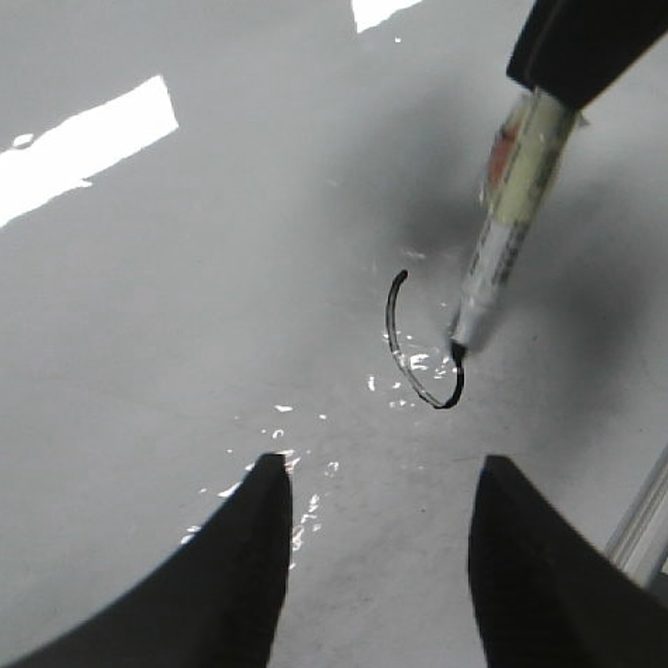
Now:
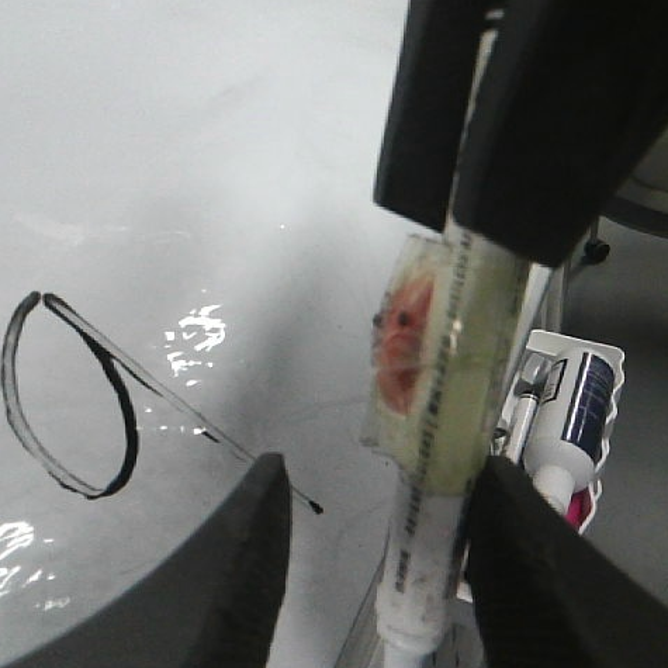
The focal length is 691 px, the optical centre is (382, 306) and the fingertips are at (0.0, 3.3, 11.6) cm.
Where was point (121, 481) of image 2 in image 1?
[453, 401]
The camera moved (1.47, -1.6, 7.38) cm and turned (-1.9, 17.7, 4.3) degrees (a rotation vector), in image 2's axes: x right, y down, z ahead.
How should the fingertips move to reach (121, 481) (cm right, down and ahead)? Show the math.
Match in image 1: (453, 401)
Lens distortion: small
With the camera's turn undone = (453, 401) rotated by (1.9, -17.7, -4.3) degrees = (244, 381)
Shift in x = 244 - 121 = 123 px
Pixels from centre = 244 - 382 = -138 px
Depth = (focal length · move right - pixels from centre · move ahead) / shift = (691 · 1.47 - (-138) · 7.38) / 123 = (1015.77 - (-1018.44)) / 123 = 2034.21 / 123 = 16.5 cm
Right of the camera = (x - centre x) · depth / focal length = (121 - 382) · 16.5 / 691 = -6.2 cm
Down from the camera = (y - centre y) · depth / focal length = (481 - 306) · 16.5 / 691 = 4.2 cm
Offset = (right, down, depth) - fingertips = (-6.2, 4.2, 16.5) - (0.0, 3.3, 11.6) = (-6.2, 0.9, 4.9) cm
Between the fingers? no
